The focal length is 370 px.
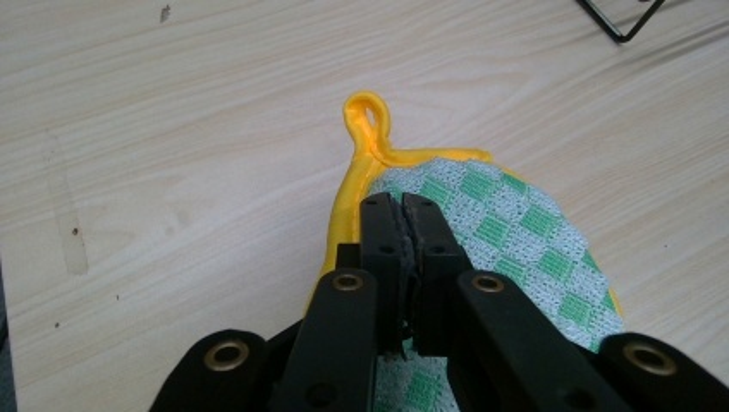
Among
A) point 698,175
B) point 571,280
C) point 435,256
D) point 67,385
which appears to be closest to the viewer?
point 435,256

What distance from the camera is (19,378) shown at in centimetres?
16.3

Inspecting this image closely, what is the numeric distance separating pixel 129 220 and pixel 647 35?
1.120 feet

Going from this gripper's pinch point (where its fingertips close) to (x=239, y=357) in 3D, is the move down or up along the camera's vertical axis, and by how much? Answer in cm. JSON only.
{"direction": "down", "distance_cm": 1.7}

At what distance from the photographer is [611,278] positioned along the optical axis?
18.8 centimetres

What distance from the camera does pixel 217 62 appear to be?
23.1 centimetres

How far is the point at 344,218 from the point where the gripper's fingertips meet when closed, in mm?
34

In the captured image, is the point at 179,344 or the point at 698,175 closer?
the point at 179,344

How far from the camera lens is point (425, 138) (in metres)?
0.215

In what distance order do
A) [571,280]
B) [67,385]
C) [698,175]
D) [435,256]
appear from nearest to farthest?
[435,256]
[571,280]
[67,385]
[698,175]

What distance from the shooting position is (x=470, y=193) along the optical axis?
0.141 meters

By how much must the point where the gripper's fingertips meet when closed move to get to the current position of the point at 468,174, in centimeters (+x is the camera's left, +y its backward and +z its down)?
(-3.1, -3.2, -2.0)

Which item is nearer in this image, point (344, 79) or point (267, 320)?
point (267, 320)

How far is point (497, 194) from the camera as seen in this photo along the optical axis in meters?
0.141

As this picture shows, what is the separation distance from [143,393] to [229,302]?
5.1 cm

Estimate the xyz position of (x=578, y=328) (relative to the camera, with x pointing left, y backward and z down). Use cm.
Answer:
(-6.7, -11.5, 3.8)

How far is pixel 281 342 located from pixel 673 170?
0.244 metres

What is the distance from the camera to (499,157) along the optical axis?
0.696 ft

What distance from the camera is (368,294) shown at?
2.74 inches

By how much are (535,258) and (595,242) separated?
3.56 inches

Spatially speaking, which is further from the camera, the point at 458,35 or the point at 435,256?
the point at 458,35

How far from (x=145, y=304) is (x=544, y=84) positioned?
10.05 inches

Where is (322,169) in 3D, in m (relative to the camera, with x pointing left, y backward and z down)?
(0.023, -0.206, -0.021)

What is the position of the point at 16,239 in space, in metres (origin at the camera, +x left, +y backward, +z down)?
(0.175, -0.186, 0.017)

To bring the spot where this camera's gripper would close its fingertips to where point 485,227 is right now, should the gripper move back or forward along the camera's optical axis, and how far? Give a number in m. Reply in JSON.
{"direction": "forward", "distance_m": 0.020}

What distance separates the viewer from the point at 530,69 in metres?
0.237

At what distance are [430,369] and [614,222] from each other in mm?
161
